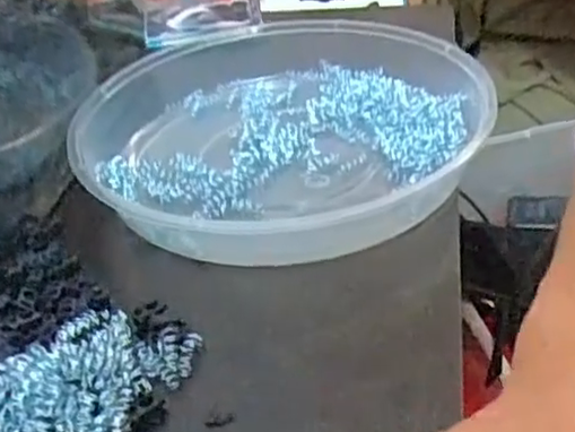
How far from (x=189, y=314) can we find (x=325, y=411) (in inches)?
3.15

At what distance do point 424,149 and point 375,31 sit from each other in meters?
0.12

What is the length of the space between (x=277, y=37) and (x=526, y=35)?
460mm

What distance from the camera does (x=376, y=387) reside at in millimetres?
305

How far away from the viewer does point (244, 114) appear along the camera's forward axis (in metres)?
0.47

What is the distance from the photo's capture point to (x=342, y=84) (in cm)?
48.7

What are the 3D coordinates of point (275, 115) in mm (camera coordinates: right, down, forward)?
(-8, -64, 471)

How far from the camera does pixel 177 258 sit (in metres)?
0.37

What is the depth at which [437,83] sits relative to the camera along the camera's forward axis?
1.598ft

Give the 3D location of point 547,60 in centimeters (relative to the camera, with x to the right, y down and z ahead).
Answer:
(30.1, -18.0, 84.6)

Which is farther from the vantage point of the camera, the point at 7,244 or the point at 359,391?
the point at 7,244

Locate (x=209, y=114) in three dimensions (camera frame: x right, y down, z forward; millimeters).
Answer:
(-51, -67, 493)

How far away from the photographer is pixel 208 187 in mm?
411

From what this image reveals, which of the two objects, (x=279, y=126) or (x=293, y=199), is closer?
(x=293, y=199)

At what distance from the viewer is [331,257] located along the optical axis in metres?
0.36

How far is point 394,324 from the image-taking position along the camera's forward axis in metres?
0.33

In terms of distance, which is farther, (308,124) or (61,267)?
(308,124)

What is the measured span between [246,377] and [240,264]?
0.230 feet

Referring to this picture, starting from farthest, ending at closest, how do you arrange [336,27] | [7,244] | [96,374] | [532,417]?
[336,27], [7,244], [96,374], [532,417]

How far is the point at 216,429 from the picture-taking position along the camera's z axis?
0.29 m

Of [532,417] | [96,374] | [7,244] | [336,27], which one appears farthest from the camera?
[336,27]

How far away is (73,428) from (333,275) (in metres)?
0.14

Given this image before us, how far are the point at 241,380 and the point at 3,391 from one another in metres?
0.09
